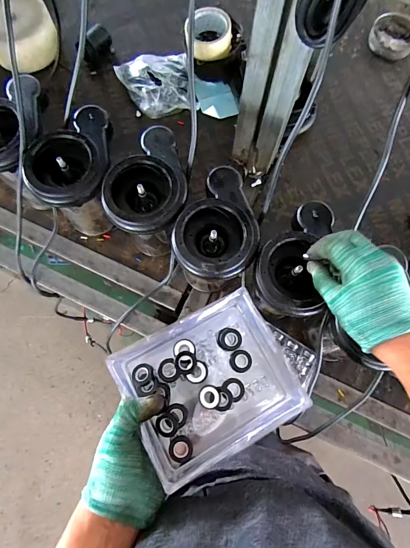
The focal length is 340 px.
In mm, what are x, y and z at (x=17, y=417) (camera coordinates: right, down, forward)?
(-729, 555, 1311)

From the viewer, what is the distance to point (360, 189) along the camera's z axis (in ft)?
2.280

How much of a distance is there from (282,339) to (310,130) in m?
0.440

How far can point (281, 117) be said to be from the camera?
54.8 centimetres

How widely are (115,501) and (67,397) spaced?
3.765ft

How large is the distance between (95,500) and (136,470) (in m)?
0.043

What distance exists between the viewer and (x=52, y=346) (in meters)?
1.391

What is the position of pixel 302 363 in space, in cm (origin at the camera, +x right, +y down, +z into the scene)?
(16.5, 15.2, 57.3)

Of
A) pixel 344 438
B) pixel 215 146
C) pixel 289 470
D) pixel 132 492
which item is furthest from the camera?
pixel 215 146

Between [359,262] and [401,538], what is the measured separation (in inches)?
59.87

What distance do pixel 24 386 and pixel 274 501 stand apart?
4.318ft

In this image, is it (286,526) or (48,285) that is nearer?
(286,526)

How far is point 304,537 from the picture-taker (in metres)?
0.281

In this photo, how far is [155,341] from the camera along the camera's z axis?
0.379 metres

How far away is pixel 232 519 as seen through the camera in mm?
319

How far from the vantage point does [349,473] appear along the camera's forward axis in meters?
1.175

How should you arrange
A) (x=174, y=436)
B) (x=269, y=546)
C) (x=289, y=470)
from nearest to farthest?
1. (x=269, y=546)
2. (x=174, y=436)
3. (x=289, y=470)

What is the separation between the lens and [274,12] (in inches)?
16.62

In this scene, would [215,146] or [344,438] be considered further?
[215,146]

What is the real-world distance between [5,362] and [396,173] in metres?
1.484

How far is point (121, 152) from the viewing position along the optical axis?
70.4cm

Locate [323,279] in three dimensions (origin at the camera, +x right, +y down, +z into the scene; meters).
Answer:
(0.140, 0.006, 0.397)

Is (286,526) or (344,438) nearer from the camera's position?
(286,526)
